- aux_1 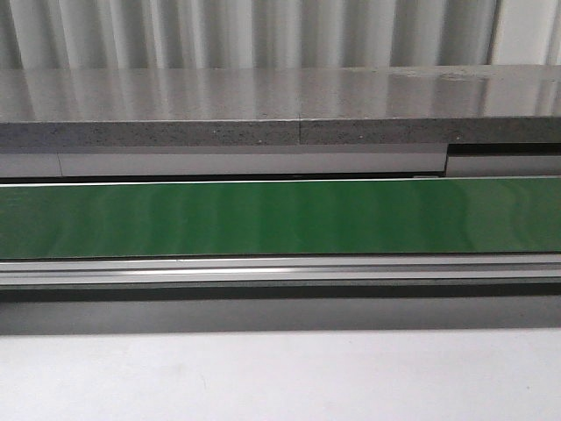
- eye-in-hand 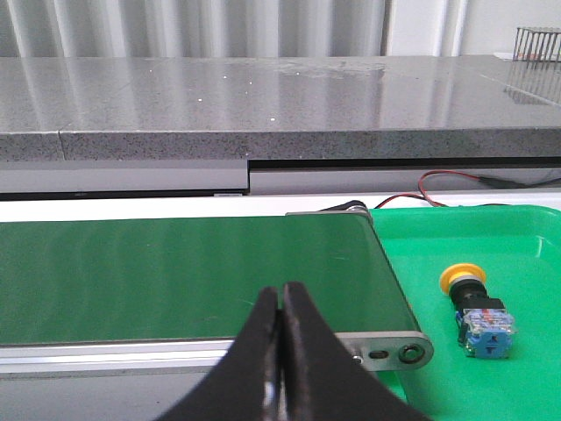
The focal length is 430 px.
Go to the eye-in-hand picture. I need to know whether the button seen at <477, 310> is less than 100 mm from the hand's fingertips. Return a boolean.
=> False
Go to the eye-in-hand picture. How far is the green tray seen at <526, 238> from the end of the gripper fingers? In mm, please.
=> 449 mm
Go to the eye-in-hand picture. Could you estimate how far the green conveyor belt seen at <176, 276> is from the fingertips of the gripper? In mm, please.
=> 211 mm
